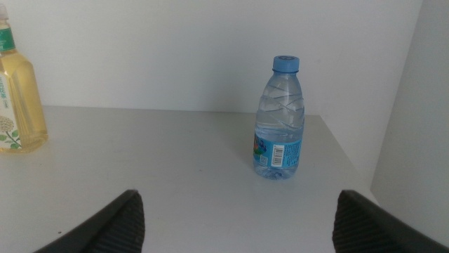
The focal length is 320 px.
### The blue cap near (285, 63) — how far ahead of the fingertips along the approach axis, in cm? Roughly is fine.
approx. 29 cm

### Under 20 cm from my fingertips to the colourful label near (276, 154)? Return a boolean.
false

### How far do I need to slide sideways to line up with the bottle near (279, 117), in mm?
right 63 mm

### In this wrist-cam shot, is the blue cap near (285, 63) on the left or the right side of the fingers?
right

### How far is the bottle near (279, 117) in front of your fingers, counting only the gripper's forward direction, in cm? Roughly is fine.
approx. 29 cm

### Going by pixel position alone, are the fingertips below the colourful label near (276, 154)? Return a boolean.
true

